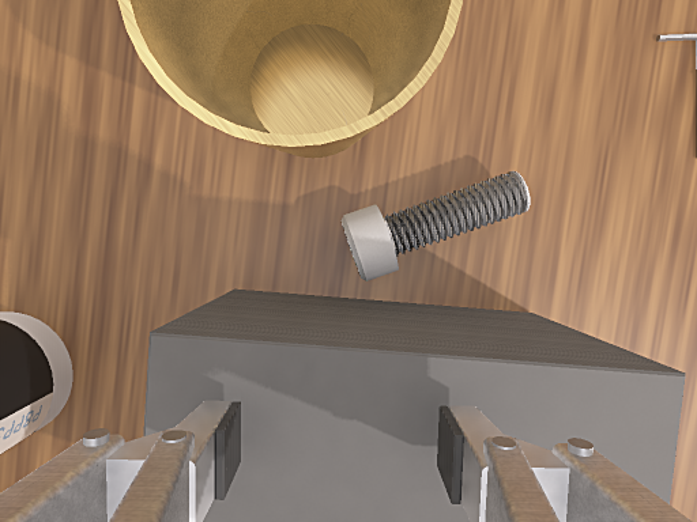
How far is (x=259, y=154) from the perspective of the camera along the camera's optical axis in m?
0.214

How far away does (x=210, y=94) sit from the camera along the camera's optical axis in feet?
0.491

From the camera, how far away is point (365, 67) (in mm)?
209

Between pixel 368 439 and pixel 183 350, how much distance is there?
0.178 feet

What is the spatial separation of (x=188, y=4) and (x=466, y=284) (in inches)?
6.33

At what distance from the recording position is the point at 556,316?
221mm

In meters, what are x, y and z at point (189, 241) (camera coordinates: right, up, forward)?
(-0.075, 0.009, 0.216)

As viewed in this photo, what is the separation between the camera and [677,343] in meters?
0.223

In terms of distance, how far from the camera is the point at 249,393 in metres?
0.120

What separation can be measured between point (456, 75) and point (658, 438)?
0.546 feet

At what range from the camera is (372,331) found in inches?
5.69

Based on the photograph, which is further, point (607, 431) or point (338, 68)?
point (338, 68)

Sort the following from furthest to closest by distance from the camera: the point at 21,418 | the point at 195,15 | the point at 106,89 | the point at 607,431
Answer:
the point at 106,89 → the point at 21,418 → the point at 195,15 → the point at 607,431

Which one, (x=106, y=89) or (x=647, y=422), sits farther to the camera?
(x=106, y=89)

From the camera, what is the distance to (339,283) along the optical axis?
0.716 feet

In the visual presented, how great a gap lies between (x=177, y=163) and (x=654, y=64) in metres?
0.230

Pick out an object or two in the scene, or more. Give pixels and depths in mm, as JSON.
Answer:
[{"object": "box", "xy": [383, 394], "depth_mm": 120}, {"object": "cup", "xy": [292, 63], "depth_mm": 208}, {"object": "bolt", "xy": [430, 222], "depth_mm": 194}, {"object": "hex key", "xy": [682, 38], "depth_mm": 213}]

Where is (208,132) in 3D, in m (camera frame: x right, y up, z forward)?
(-0.065, 0.060, 0.213)
